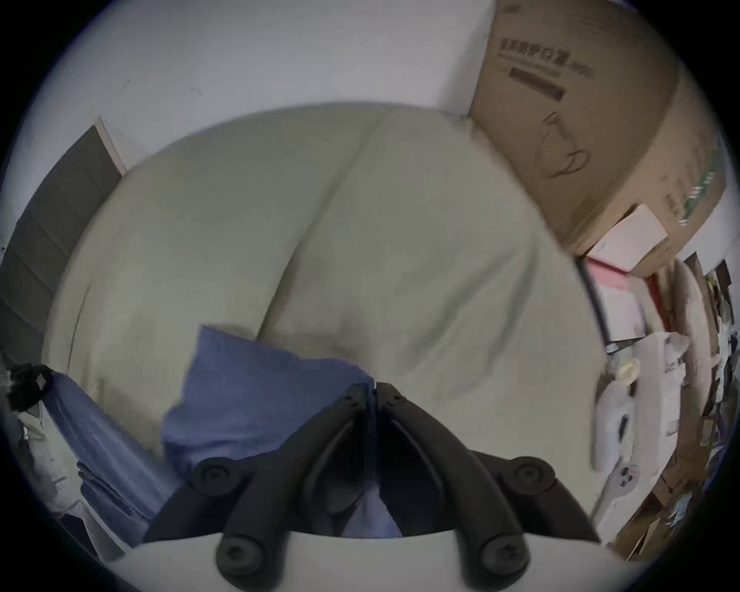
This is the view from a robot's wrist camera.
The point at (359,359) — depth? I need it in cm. Around 18.8 centimetres
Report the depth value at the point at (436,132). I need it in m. Around 0.409 metres
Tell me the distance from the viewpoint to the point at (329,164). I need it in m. Around 0.319 metres
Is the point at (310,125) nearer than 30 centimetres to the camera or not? Nope
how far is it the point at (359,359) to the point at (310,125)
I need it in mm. Around 542 millimetres
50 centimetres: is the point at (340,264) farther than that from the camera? Nope
